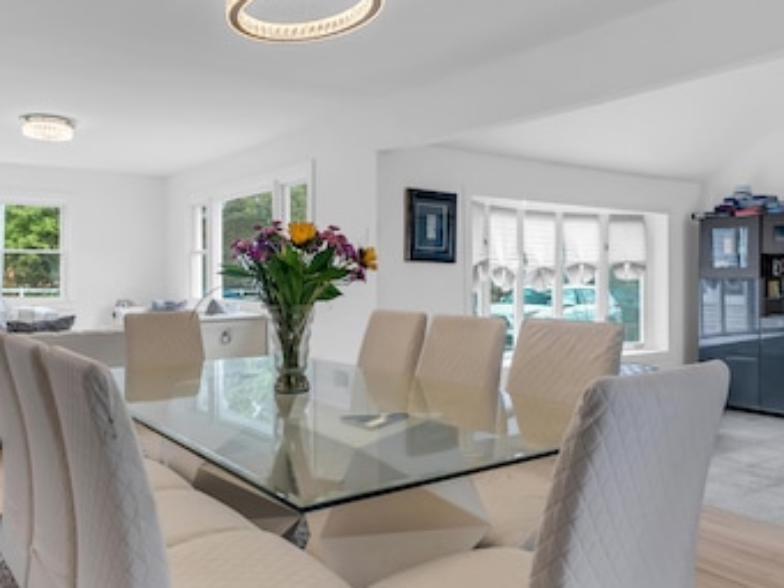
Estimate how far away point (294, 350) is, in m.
2.455
